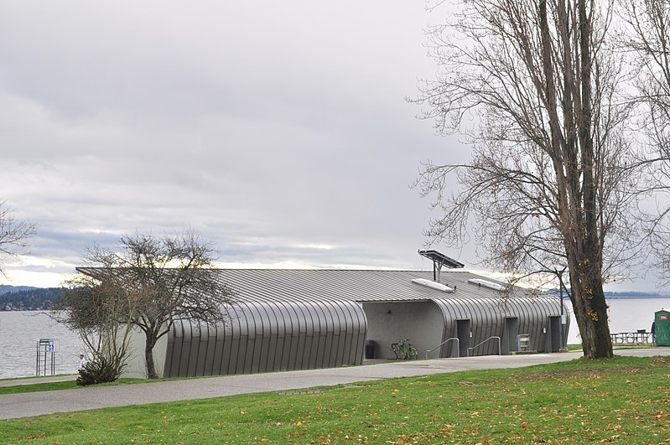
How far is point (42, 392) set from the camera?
23.1 metres

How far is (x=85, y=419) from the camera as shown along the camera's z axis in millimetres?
16359

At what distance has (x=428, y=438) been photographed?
12.1m

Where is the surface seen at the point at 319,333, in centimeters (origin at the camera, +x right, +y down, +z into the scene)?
(-74, 515, 3731)

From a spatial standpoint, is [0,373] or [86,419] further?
[0,373]

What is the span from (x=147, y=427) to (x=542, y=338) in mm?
37629

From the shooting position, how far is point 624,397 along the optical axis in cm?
1523

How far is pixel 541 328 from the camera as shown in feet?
158

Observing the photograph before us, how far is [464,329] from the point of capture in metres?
44.4

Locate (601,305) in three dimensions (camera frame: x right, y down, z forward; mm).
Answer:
(8192, 2550, 24656)

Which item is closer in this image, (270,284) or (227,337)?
(227,337)

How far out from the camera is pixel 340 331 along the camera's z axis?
38.1 meters

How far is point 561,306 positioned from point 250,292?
66.6 ft

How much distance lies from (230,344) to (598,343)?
52.3 feet

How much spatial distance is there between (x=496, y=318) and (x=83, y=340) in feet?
83.4

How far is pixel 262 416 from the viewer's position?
50.2 ft

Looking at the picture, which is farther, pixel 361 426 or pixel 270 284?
pixel 270 284

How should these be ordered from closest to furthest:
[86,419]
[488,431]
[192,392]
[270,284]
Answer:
[488,431] < [86,419] < [192,392] < [270,284]

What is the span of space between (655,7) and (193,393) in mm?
16251

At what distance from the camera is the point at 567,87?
78.7ft

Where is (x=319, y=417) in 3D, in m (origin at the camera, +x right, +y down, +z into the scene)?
(-0.28, 3.61, 14.82)

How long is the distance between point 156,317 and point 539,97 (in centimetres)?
1545

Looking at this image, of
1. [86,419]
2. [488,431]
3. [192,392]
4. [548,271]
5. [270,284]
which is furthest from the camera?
[270,284]
